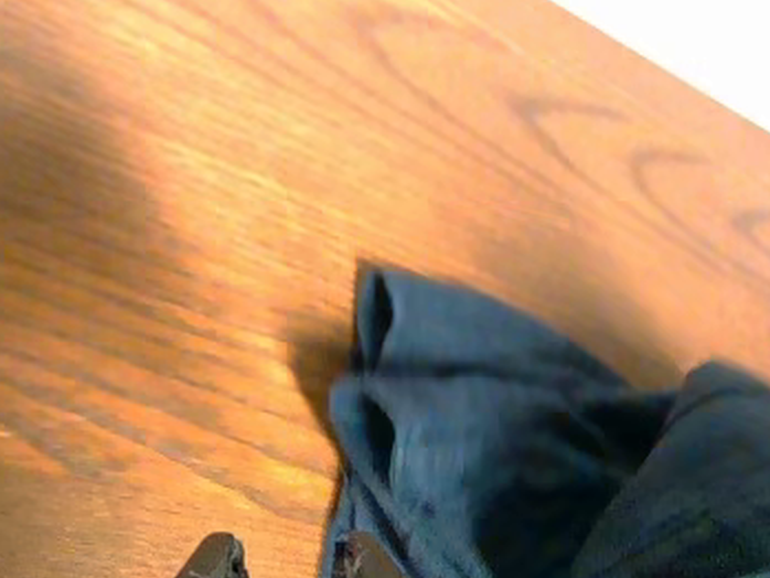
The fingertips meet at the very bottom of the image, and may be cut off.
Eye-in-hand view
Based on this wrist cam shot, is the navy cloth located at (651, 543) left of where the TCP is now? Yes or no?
no

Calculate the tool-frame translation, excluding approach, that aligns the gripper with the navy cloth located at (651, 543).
right by 12 centimetres, down by 10 centimetres

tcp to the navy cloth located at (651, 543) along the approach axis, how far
approximately 10 centimetres

